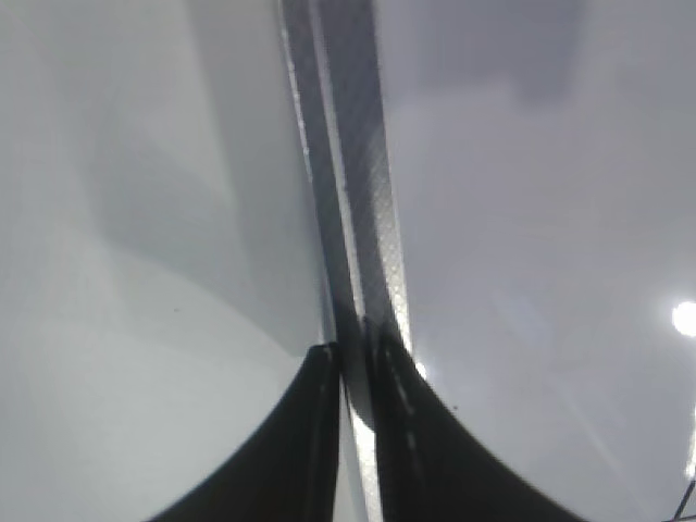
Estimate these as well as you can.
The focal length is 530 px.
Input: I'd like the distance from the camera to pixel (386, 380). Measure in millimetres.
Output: 101 millimetres
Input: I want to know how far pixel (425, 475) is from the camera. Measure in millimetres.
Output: 71 millimetres
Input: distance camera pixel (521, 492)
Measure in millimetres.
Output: 67 millimetres
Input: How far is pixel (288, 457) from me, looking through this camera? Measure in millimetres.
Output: 76 millimetres
